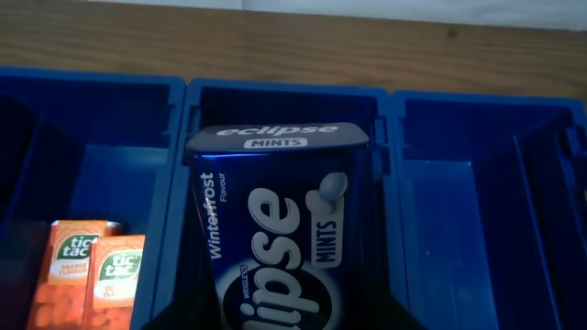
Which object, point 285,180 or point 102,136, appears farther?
point 102,136

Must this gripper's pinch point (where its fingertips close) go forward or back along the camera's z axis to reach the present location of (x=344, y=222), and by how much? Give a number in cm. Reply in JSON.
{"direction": "back", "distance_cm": 3.4}

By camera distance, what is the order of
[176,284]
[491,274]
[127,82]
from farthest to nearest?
[491,274], [127,82], [176,284]

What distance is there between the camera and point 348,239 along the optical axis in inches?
2.64

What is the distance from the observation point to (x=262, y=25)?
0.263m

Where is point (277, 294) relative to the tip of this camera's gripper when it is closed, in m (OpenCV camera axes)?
(-0.004, -0.002, -0.032)

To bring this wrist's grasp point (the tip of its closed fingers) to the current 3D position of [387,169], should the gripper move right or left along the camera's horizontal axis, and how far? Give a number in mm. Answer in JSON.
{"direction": "right", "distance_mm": 44}

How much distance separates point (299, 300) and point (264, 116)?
0.390 feet

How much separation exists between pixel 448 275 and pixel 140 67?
0.275m

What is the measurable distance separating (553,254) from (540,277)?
0.015m

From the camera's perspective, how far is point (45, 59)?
0.234 meters

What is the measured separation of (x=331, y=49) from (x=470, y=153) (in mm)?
138

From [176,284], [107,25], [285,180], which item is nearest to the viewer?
[285,180]

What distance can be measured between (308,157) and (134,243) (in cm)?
14.8

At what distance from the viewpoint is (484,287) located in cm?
19.8

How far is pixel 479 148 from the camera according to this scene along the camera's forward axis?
8.00 inches

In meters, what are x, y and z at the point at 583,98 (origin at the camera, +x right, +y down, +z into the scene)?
(0.249, -0.059, 0.255)

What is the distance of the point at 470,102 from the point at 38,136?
0.776 ft

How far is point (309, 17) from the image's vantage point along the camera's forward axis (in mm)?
269

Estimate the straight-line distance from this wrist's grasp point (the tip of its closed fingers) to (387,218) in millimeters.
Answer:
52

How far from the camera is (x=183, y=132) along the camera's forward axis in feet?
0.454

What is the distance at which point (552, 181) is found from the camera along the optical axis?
15.9 cm

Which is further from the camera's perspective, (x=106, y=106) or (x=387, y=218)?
(x=106, y=106)

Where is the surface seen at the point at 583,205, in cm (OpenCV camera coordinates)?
(14.1, 1.8, 14.4)

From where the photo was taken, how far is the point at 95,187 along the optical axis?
0.667 ft

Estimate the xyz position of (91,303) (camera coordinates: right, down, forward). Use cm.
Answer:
(-10.8, 7.3, 16.0)

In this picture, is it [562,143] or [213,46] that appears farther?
[213,46]
